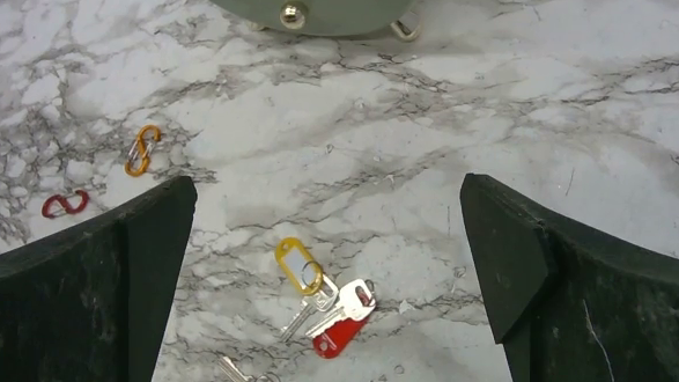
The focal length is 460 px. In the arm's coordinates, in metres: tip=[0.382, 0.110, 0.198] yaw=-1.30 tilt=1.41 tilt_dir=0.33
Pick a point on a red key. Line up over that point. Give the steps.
Red key: pixel (331, 342)
Spot straight below the gripper: (424, 283)
Error right in the image: about -0.065 m
Error up in the image: about -0.033 m
Image right, in the arm's axes = (cos(yaw), sin(yaw)) = (cos(-1.30), sin(-1.30)) = (0.267, -0.964)
Image up, in the arm's axes = (-sin(yaw), cos(yaw)) = (0.964, 0.267)
Move = error right * image right + error up * image up = -0.065 * (0.267, -0.964) + (-0.033) * (0.964, 0.267) = (-0.049, 0.054) m
Target = tip + move = (0.382, 0.110) + (-0.049, 0.054) = (0.333, 0.164) m
Length of the move = sqrt((-0.049)^2 + 0.054^2) = 0.073 m
Lined up before moving (within 0.02 m)? 0.073 >= 0.02, so no
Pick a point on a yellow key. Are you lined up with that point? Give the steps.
Yellow key: pixel (303, 270)
Spot straight below the gripper: (424, 283)
Error right in the image: about -0.082 m
Error up in the image: about 0.014 m
Image right, in the arm's axes = (cos(yaw), sin(yaw)) = (cos(-1.30), sin(-1.30)) = (0.267, -0.964)
Image up, in the arm's axes = (-sin(yaw), cos(yaw)) = (0.964, 0.267)
Move = error right * image right + error up * image up = -0.082 * (0.267, -0.964) + 0.014 * (0.964, 0.267) = (-0.008, 0.083) m
Target = tip + move = (0.382, 0.110) + (-0.008, 0.083) = (0.374, 0.193) m
Length of the move = sqrt((-0.008)^2 + 0.083^2) = 0.083 m
Lined up (within 0.02 m)? 0.083 >= 0.02, so no
